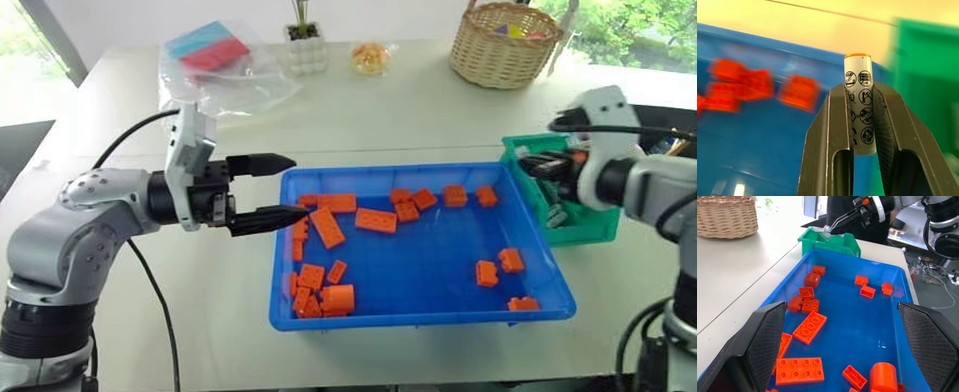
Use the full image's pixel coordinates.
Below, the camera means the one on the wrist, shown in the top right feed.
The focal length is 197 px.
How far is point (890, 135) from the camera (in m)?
0.062
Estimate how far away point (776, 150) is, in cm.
19.8
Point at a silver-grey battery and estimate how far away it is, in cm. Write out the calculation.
Position in the image: (858, 107)
Endpoints: (857, 53), (861, 155)
Apparent span = √((861 − 857)² + (155 − 53)²) = 102 px
True span ≈ 4.7 cm
Distance = focal length × true span / apparent span = 197 × 4.7 / 102 = 9.1 cm
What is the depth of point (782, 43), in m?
0.224
